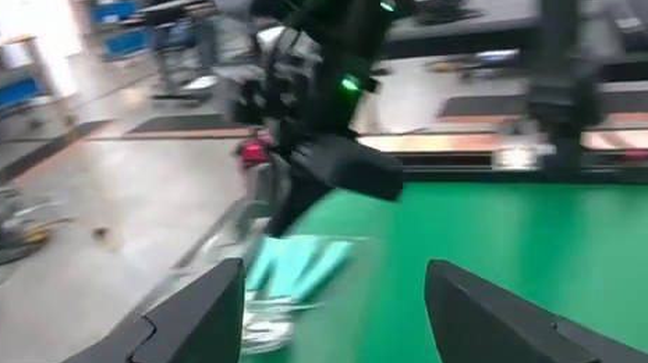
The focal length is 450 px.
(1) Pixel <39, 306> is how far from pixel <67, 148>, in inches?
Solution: Approximately 95.6 inches.
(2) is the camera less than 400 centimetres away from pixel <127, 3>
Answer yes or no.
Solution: No.
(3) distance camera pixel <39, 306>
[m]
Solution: Approximately 1.981 metres.
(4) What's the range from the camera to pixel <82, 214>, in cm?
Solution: Approximately 277.6 centimetres.
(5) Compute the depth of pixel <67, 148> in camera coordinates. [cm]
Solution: Approximately 399.2 centimetres.
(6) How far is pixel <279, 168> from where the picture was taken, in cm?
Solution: Approximately 35.8 centimetres.
